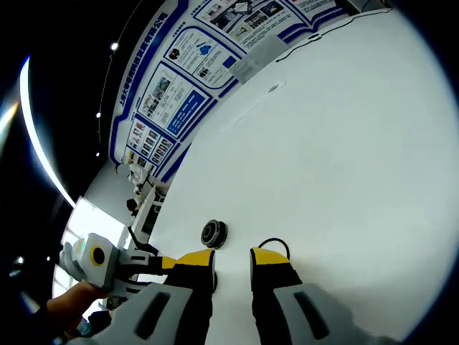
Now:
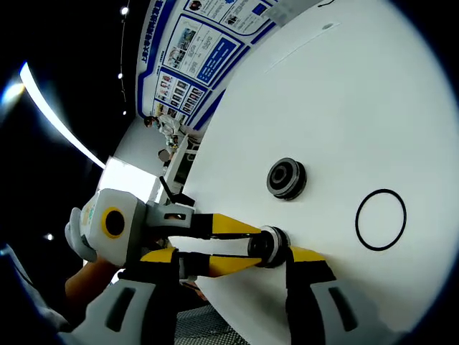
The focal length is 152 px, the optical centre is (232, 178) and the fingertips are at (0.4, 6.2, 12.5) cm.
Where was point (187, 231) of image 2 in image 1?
[147, 268]
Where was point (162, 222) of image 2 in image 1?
[129, 261]
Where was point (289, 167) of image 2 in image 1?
[213, 226]
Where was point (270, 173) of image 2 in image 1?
[202, 230]
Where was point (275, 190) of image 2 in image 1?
[204, 242]
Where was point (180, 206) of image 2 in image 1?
[142, 252]
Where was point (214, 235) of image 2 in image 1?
[164, 270]
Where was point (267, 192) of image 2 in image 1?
[201, 243]
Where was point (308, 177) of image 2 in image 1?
[228, 232]
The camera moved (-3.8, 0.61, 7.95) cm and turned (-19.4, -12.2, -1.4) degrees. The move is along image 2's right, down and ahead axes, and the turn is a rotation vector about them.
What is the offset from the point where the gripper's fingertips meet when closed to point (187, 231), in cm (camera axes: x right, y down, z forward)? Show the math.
Same point in image 1: (147, 268)
Lens distortion: too large to triangulate
Depth ≈ 13.9 cm
Right of the camera ≈ -4.4 cm
Down from the camera ≈ 5.2 cm
From the fingertips = (right, down, depth) - fingertips = (-4.4, 5.2, 13.9) - (0.4, 6.2, 12.5) = (-4.8, -1.0, 1.4) cm
Is that point where the fingertips would close? maybe
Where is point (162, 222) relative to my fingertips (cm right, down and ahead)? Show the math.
Same point in image 1: (129, 261)
Lens distortion: too large to triangulate
Depth ≈ 14.2 cm
Right of the camera ≈ -7.3 cm
Down from the camera ≈ 4.6 cm
From the fingertips = (right, down, depth) - fingertips = (-7.3, 4.6, 14.2) - (0.4, 6.2, 12.5) = (-7.7, -1.6, 1.7) cm
Is that point where the fingertips would close? no
